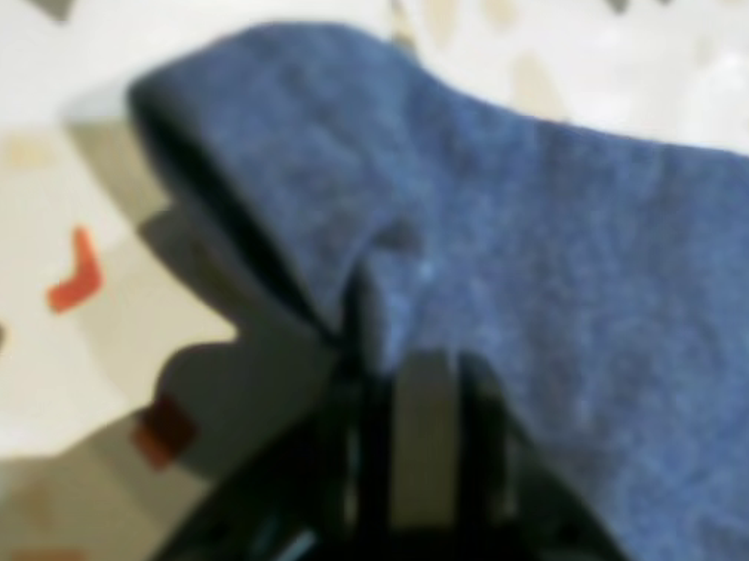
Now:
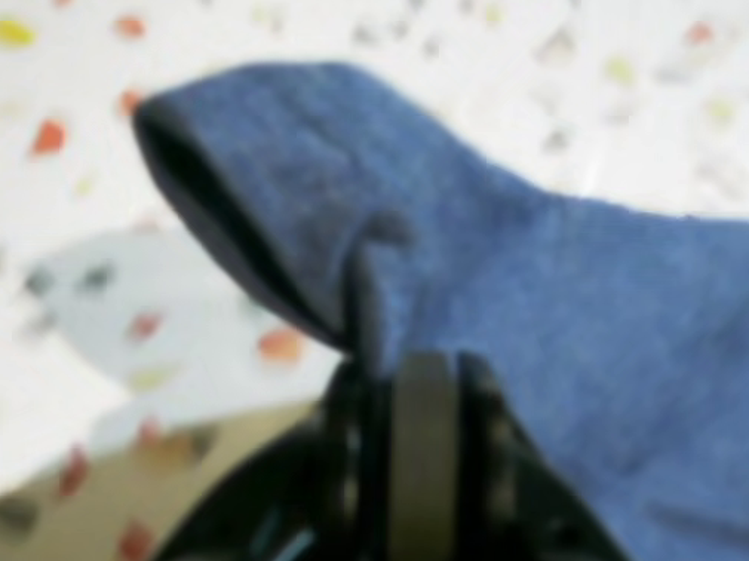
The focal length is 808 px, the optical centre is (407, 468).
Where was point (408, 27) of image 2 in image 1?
out of view
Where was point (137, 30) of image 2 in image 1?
out of view
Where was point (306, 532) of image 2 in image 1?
on the gripper
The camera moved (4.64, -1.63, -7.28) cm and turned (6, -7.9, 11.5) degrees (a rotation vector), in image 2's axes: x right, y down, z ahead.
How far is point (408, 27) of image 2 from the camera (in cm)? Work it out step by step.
In image 1: out of view, so can't triangulate
Depth ≈ 25.6 cm
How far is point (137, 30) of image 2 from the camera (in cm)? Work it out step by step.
In image 1: out of view, so can't triangulate
Depth ≈ 23.1 cm
